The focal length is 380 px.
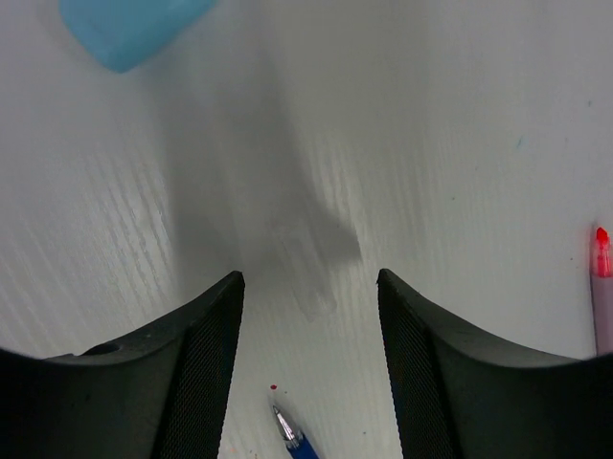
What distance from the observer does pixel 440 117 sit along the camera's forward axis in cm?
15.1

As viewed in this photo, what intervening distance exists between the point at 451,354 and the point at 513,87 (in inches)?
5.19

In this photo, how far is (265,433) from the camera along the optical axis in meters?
0.18

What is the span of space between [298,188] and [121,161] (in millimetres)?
64

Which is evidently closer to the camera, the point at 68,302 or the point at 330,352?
the point at 68,302

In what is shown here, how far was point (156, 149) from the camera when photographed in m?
0.13

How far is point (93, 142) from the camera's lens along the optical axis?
4.97 inches

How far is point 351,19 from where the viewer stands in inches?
5.22

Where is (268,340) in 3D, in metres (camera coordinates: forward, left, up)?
(0.164, 0.019, -0.048)

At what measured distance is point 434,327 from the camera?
0.287ft

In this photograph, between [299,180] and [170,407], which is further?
[299,180]

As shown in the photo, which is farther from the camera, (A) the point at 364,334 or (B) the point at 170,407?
(A) the point at 364,334

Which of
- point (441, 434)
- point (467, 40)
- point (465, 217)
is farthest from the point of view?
point (465, 217)

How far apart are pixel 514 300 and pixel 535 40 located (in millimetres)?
120

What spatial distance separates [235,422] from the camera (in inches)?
6.84

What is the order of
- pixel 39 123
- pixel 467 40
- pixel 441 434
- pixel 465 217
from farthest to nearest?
1. pixel 465 217
2. pixel 467 40
3. pixel 39 123
4. pixel 441 434

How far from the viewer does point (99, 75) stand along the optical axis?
0.12 meters

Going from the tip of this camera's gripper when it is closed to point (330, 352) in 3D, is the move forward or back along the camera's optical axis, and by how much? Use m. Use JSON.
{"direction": "forward", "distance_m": 0.024}

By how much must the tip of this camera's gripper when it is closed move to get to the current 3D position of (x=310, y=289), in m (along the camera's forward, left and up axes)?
(0.012, -0.001, -0.006)

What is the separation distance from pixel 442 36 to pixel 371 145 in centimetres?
4.9

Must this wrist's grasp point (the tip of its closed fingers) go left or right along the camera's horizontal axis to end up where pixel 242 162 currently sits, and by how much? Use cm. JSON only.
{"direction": "left", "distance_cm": 2.4}

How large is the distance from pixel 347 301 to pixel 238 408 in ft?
0.23

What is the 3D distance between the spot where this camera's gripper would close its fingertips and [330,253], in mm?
16

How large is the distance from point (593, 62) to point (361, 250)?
12.8cm

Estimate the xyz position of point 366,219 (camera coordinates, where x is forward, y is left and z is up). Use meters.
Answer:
(0.157, -0.023, 0.005)

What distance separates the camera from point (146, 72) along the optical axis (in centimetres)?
12.3

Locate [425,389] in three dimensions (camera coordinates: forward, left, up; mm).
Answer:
(84, -26, -36)
